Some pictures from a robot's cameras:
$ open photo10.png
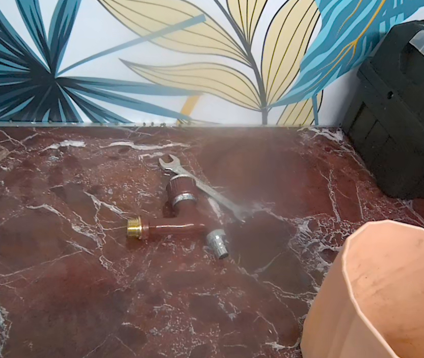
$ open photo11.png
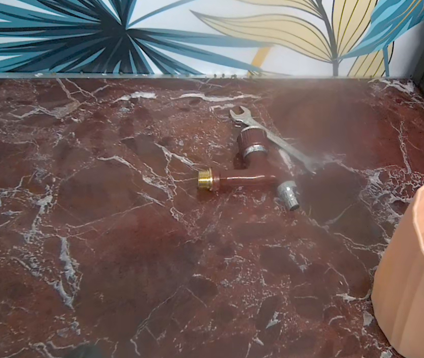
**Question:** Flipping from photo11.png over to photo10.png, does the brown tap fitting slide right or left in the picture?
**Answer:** left

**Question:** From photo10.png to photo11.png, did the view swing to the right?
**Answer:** no

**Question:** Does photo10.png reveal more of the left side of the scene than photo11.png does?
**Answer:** no

